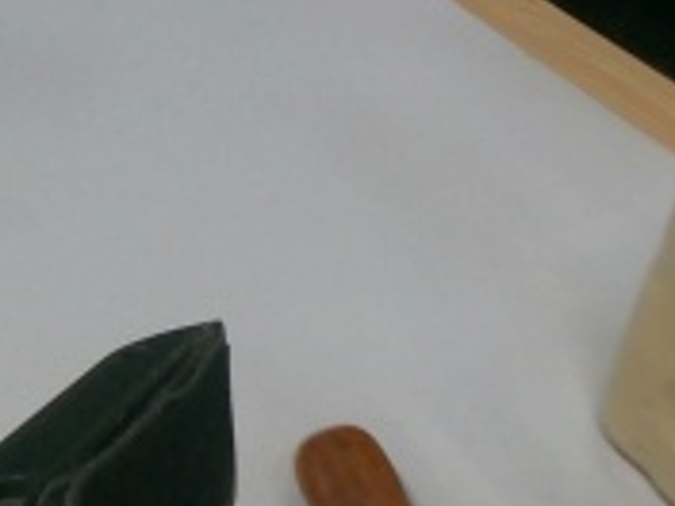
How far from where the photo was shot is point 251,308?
13.63 inches

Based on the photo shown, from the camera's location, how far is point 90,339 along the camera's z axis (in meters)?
0.33

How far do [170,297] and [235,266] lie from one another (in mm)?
30

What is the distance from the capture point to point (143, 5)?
20.77 inches

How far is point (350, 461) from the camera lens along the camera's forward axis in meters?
0.27

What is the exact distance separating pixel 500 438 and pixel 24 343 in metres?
0.18

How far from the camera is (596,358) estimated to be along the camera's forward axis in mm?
329

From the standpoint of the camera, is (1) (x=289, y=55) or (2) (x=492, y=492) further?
(1) (x=289, y=55)

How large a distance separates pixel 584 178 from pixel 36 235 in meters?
0.26

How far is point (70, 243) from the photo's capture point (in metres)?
0.37

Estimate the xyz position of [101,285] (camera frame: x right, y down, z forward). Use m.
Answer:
(-0.091, 0.014, 0.354)

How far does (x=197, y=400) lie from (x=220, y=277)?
0.27m

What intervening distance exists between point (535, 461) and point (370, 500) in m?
0.07

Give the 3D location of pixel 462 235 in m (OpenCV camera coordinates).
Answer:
(0.058, -0.008, 0.385)

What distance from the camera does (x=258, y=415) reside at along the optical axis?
0.31m

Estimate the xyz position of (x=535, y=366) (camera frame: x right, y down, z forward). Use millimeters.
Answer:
(79, 45, 325)

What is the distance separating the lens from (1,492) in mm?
65

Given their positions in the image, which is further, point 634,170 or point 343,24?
point 343,24

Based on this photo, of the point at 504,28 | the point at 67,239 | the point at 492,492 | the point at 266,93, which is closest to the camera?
the point at 492,492

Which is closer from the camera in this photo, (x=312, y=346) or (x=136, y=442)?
(x=136, y=442)

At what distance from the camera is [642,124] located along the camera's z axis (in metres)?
0.50

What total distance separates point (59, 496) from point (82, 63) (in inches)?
17.31

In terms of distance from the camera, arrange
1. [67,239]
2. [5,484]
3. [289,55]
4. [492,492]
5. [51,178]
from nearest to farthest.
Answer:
[5,484] → [492,492] → [67,239] → [51,178] → [289,55]
